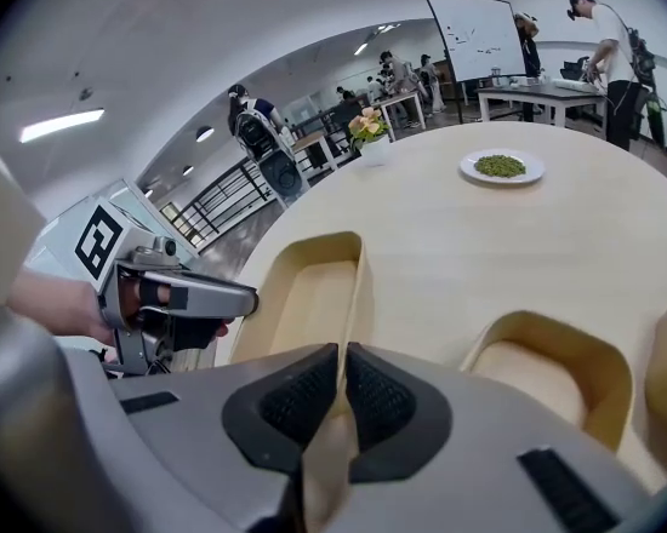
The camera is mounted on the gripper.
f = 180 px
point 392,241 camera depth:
249 mm
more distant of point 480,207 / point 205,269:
point 205,269
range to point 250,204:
3701 mm
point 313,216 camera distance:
423 mm
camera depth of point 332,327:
159 mm
